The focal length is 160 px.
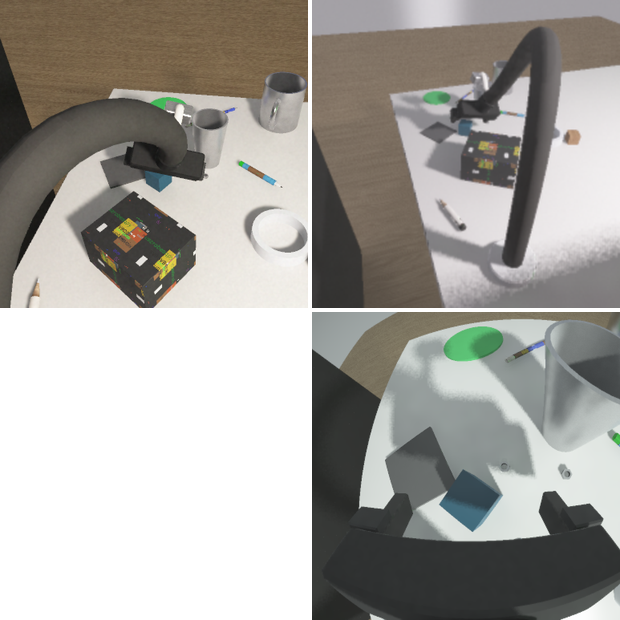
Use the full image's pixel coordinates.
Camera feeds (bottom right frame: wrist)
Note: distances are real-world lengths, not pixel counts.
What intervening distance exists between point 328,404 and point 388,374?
6.219 ft

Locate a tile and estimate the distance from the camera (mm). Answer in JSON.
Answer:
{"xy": [419, 469], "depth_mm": 178}

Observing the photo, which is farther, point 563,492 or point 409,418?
point 409,418

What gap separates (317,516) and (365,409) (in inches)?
15.93

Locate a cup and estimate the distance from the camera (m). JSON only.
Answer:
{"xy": [581, 399], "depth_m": 0.054}

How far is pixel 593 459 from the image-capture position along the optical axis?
0.126 metres

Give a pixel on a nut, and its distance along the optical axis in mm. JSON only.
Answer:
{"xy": [503, 462], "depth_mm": 150}

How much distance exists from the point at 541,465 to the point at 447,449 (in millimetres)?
103

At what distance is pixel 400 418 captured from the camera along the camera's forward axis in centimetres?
21.1

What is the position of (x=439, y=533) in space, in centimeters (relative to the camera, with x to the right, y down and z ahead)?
(-3.0, 7.4, 16.1)

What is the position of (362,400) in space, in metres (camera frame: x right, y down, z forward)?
(-0.385, -0.238, 0.463)

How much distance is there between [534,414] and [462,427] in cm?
8.2

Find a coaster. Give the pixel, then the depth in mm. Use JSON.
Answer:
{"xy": [473, 343], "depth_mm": 198}

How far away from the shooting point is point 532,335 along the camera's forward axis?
0.576 feet

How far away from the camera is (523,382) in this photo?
0.541 feet

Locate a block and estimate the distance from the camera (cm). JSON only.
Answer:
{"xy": [470, 500], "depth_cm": 12.1}

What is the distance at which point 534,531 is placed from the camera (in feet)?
0.436

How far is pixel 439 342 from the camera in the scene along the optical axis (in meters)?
0.229

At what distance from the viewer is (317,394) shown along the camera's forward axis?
29.0cm

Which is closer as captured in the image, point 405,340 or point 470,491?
point 470,491

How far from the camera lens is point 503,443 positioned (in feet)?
0.521
